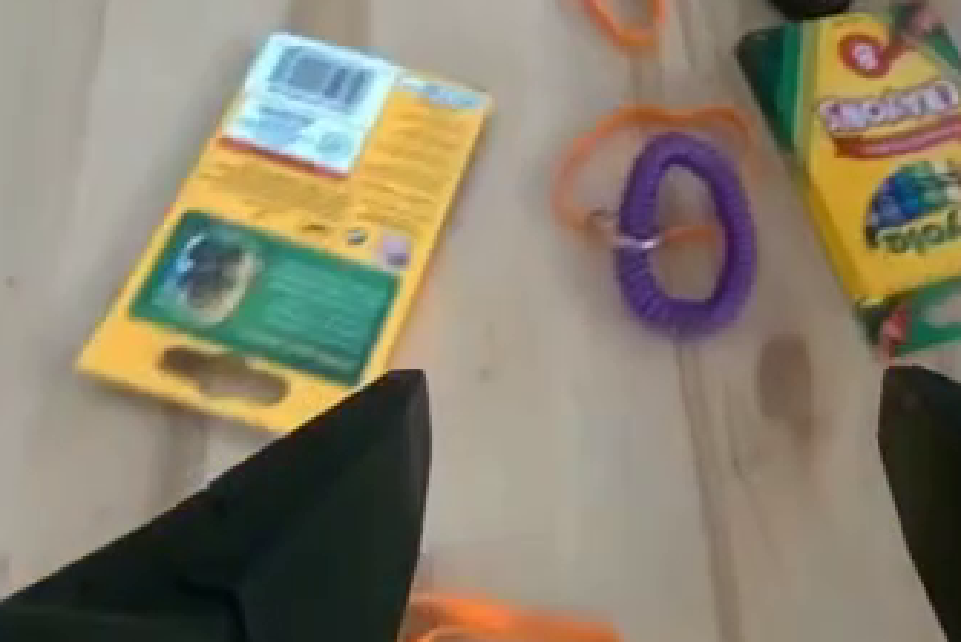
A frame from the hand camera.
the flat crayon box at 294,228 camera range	25.4 cm
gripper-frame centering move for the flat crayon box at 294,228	left by 9.1 cm and down by 3.2 cm
